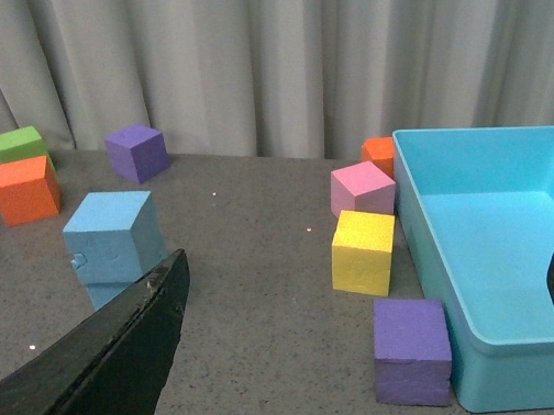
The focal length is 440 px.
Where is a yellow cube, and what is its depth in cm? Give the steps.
Position in the image: (363, 239)
Edge pixels: (358, 292), (365, 213)
Apparent size = √((365 - 358)² + (292 - 213)²) = 79 px
Physical size ≈ 8.4 cm
Depth = focal length × physical size / apparent size = 440 × 8.4 / 79 = 46.8 cm
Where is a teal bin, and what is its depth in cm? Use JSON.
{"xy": [490, 199], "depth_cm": 60.7}
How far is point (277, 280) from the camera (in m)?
0.478
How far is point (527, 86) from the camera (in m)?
0.679
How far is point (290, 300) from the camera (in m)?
0.453
